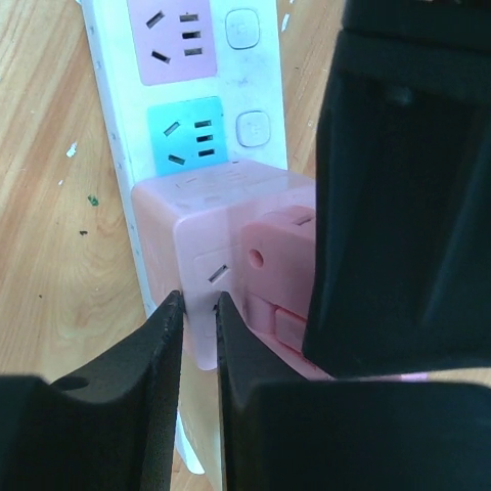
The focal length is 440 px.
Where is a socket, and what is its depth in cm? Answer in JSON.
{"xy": [186, 123], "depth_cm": 18.6}
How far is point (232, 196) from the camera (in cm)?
15.1
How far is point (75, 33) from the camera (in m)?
0.19
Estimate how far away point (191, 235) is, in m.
0.14
